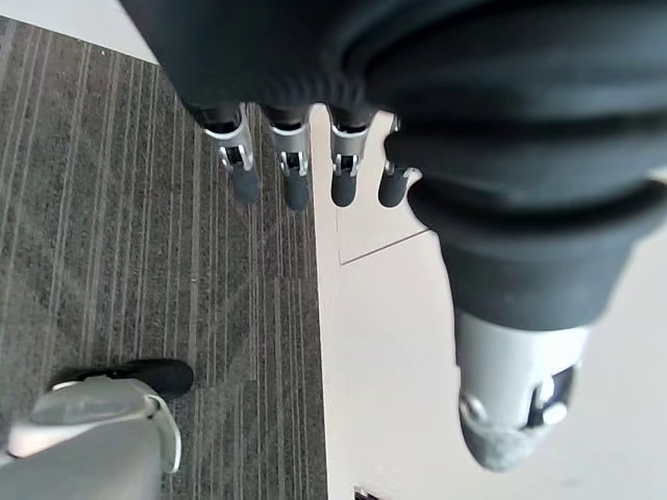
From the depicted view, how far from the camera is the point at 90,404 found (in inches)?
9.28

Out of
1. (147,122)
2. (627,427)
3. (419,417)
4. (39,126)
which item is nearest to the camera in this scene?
(627,427)

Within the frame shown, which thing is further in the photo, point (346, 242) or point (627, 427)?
point (346, 242)

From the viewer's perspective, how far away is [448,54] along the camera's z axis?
0.044m

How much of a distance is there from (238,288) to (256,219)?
15.2cm

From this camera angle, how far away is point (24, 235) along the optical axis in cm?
48.3

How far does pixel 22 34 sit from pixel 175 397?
2.180 feet

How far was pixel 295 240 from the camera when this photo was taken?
712 mm

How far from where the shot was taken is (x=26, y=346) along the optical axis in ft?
1.494

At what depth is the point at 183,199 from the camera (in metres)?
0.612

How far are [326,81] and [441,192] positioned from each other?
0.031 meters

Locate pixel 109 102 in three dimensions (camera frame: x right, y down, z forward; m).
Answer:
(-0.415, -0.301, 0.586)

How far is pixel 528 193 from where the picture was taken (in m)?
0.042

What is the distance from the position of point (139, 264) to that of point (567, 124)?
63.0cm

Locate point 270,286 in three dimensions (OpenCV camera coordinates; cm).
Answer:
(-14.3, 3.6, 65.8)

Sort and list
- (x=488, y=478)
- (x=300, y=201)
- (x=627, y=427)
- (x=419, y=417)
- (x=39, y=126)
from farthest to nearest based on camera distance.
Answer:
1. (x=39, y=126)
2. (x=419, y=417)
3. (x=488, y=478)
4. (x=627, y=427)
5. (x=300, y=201)

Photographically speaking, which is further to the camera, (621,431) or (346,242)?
(346,242)

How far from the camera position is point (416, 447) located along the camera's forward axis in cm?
45.0

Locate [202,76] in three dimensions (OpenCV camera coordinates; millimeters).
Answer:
(-27, -37, 63)

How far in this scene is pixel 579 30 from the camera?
0.115ft

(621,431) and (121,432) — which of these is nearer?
(121,432)

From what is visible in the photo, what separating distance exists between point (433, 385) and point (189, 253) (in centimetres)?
46.7

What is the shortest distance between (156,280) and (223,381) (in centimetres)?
20.9
